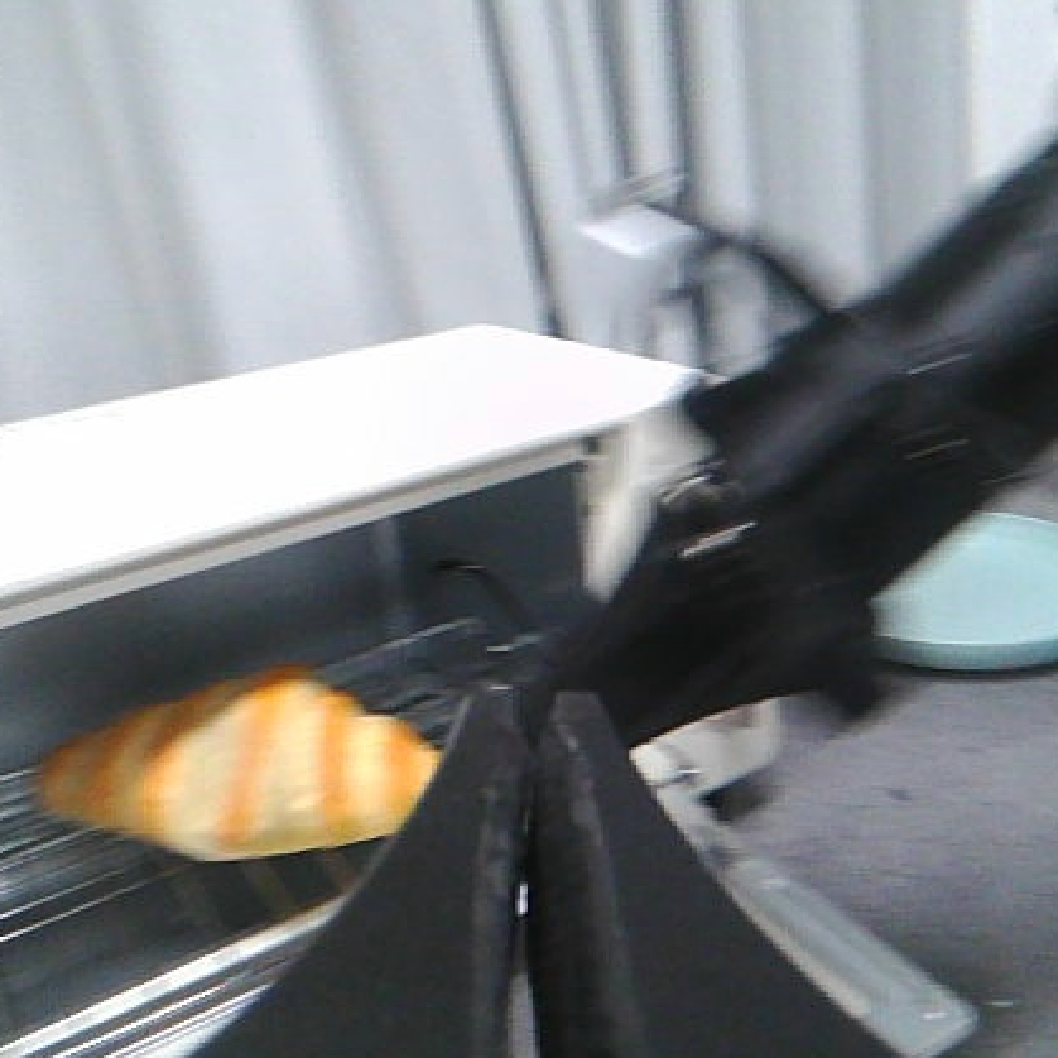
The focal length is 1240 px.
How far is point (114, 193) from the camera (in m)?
0.64
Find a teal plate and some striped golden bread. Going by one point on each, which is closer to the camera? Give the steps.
Teal plate: pixel (1013, 594), depth ≈ 72.8 cm
Striped golden bread: pixel (261, 766), depth ≈ 41.7 cm
Compare the depths: 41.7 < 72.8
Closer to the camera: striped golden bread
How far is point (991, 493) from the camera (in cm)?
26.9
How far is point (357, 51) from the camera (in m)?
0.70
